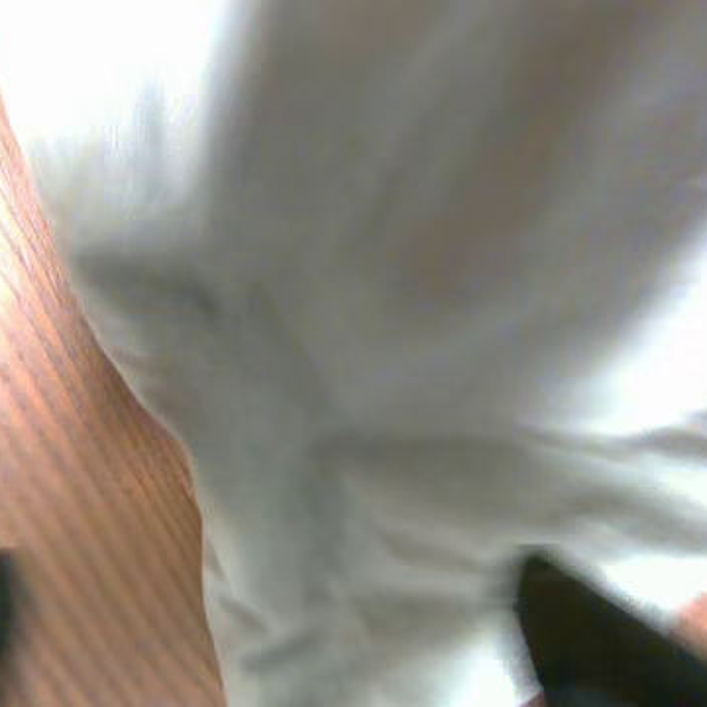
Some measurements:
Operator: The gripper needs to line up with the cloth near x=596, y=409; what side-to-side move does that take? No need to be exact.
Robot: right by 9cm
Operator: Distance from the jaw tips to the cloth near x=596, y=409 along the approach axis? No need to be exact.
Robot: ~8cm
